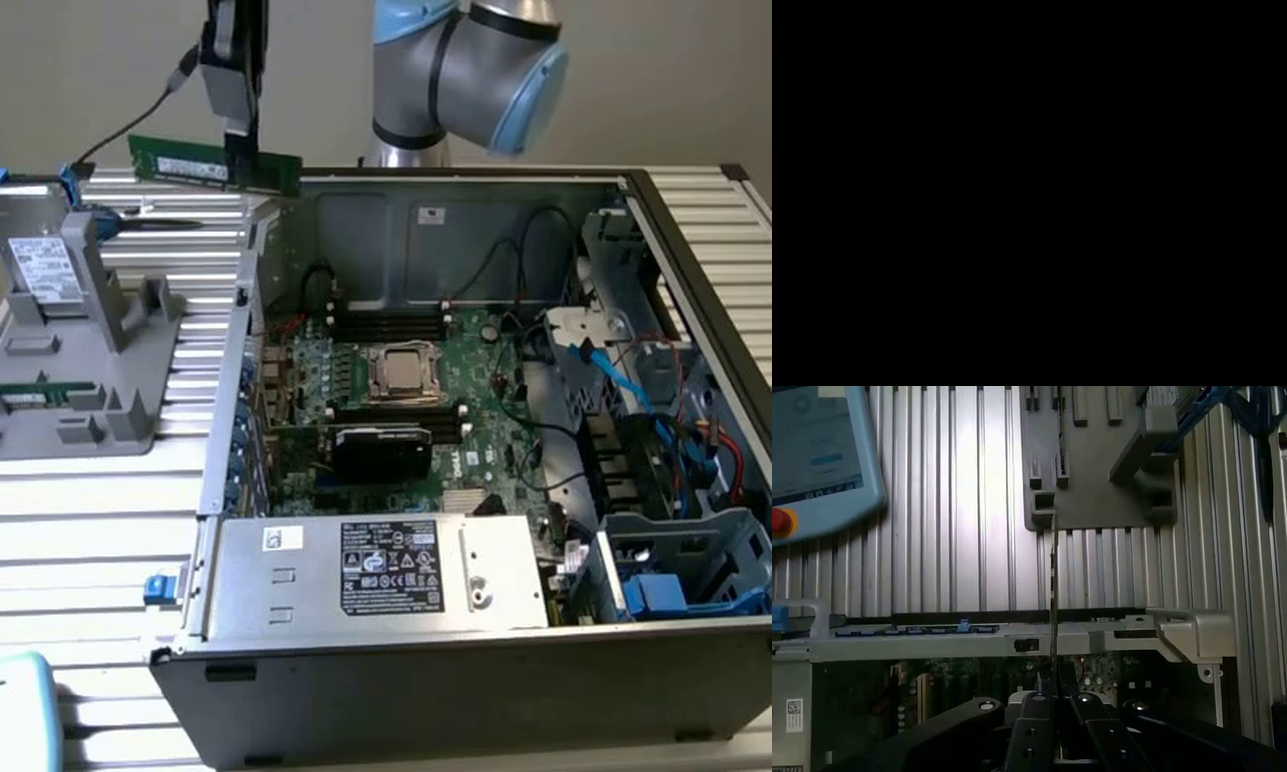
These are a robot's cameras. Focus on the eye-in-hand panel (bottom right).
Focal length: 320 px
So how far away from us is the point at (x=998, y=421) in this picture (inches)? 17.4 inches
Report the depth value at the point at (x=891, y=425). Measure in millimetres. 437 millimetres
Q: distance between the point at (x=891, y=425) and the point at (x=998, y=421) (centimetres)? 14.9 centimetres
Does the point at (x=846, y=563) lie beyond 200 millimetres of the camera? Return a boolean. True
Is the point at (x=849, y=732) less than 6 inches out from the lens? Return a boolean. False
